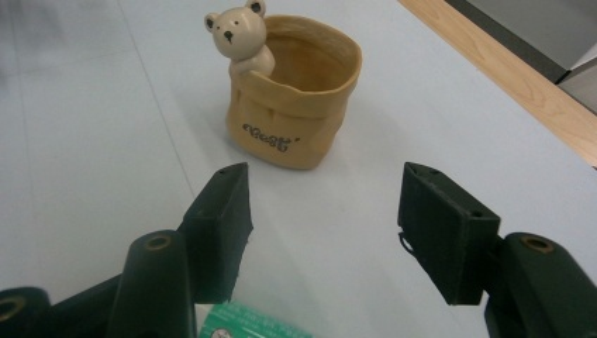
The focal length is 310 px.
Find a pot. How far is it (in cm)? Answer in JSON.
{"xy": [296, 90], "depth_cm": 16.3}
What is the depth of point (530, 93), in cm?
32.6
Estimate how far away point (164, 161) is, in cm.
21.7
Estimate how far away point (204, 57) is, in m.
0.280
